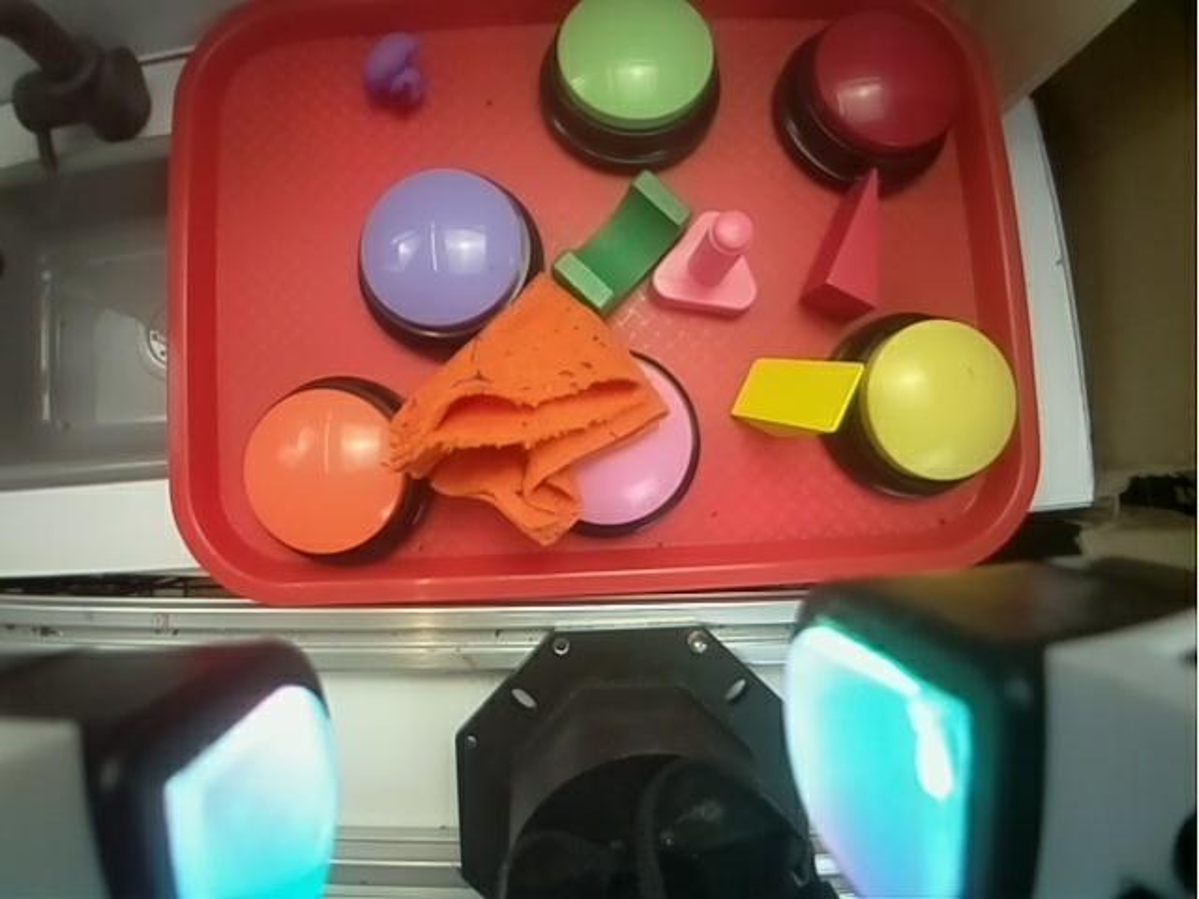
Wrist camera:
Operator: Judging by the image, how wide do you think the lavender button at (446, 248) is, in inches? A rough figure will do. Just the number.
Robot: 3
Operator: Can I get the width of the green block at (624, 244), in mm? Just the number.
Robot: 30
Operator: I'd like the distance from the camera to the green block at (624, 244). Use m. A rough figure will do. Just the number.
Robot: 0.28
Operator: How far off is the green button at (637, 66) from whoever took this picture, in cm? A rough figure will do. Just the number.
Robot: 27
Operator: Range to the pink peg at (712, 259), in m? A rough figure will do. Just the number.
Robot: 0.26
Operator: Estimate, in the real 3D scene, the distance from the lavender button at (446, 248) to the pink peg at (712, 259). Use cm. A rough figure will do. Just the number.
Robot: 11
